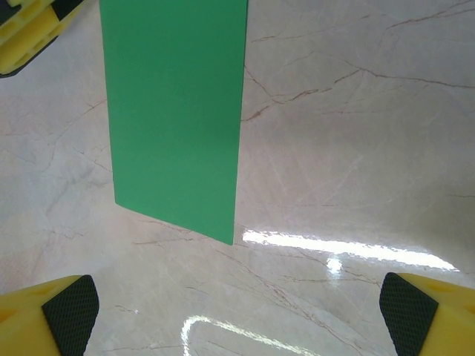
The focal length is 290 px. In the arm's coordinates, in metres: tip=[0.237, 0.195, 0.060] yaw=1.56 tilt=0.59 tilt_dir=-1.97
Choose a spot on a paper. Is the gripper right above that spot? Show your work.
Paper: at (174, 111)
Going straight down, the gripper lands at: (297, 229)
Gap right in the picture ≈ -0.072 m
Gap up in the picture ≈ 0.054 m
Picture right, in the arm's axes = (cos(yaw), sin(yaw)) = (cos(1.56), sin(1.56)) = (0.011, 1.000)
Picture up, in the arm's axes = (-sin(yaw), cos(yaw)) = (-1.000, 0.011)
Move = gap right * picture right + gap up * picture up = -0.072 * (0.011, 1.000) + 0.054 * (-1.000, 0.011) = (-0.055, -0.071) m
New position = tip + move = (0.237, 0.195) + (-0.055, -0.071) = (0.182, 0.124) m
Distance to move = sqrt((-0.055)^2 + (-0.071)^2) = 0.090 m
Lined up (within 0.02 m)? 0.090 >= 0.02, so no
